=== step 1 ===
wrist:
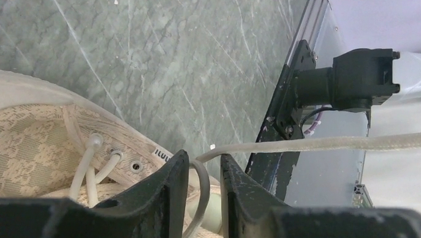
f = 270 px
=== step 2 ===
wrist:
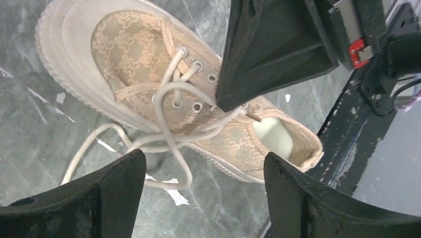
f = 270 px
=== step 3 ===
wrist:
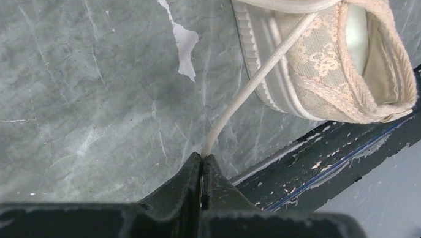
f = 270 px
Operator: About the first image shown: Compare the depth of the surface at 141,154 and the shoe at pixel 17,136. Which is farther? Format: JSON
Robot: {"estimate": "surface at 141,154"}
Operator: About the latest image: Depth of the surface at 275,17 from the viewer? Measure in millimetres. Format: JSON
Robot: {"estimate_mm": 136}
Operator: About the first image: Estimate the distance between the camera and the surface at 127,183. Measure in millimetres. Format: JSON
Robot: {"estimate_mm": 172}
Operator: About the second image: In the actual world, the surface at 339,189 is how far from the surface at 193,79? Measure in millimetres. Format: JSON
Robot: {"estimate_mm": 291}
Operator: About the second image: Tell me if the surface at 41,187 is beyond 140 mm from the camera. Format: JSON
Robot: {"estimate": true}
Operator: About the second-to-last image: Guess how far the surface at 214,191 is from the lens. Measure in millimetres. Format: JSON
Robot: {"estimate_mm": 281}
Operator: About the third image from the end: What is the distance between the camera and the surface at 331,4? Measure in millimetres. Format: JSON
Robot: {"estimate_mm": 626}
